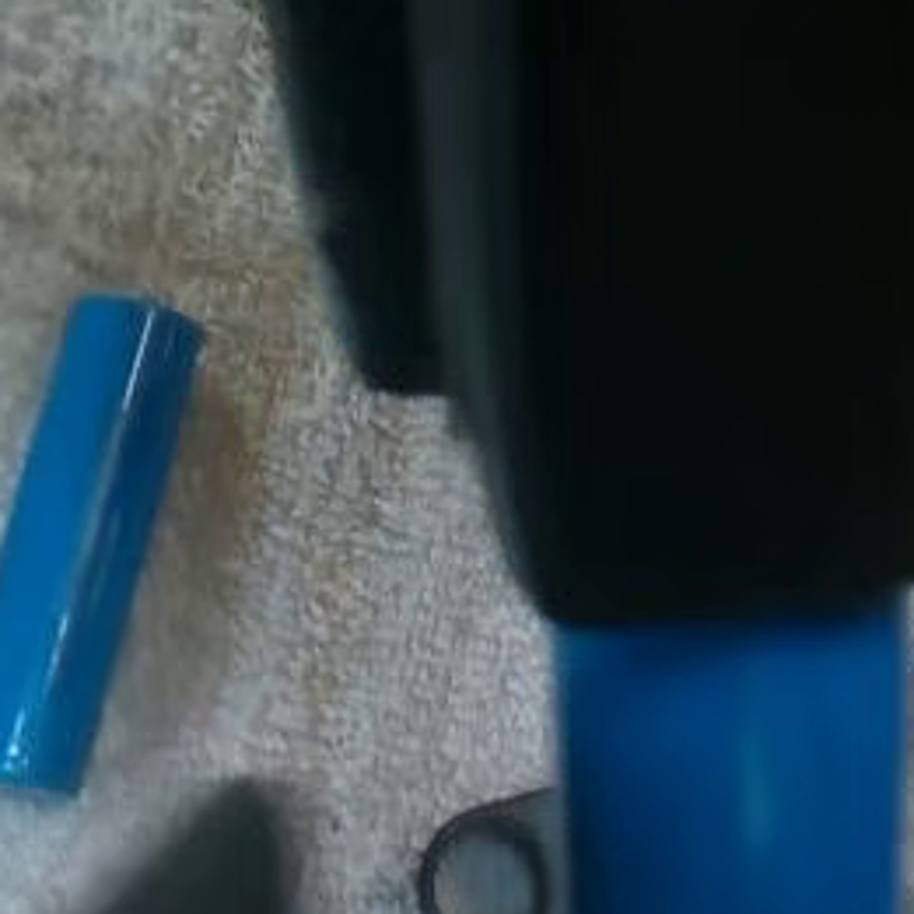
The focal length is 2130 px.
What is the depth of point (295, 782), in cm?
28.3
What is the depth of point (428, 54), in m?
0.075
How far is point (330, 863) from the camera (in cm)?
28.0
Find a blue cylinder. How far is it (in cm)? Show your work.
Position in the image: (103, 453)
Opposite edges: (8, 782), (142, 299)
Size in pixels = √((142 − 8)² + (782 − 299)²) = 501 px
True size ≈ 6.4 cm
Depth = focal length × true size / size in pixels = 2130 × 6.4 / 501 = 27.2 cm
